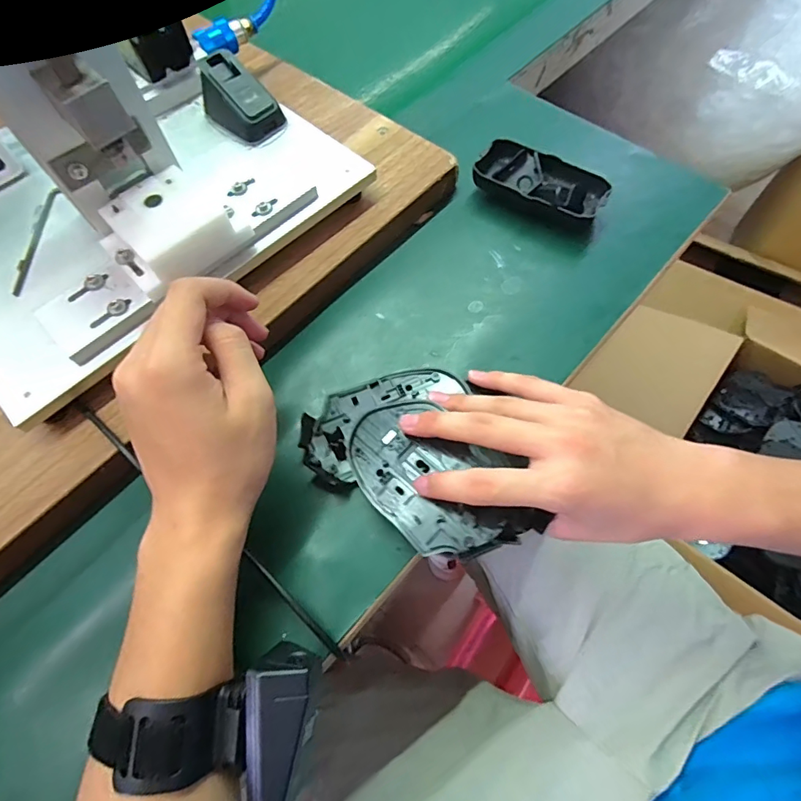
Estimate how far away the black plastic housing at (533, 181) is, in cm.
40.0
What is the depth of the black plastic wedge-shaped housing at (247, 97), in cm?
37.6
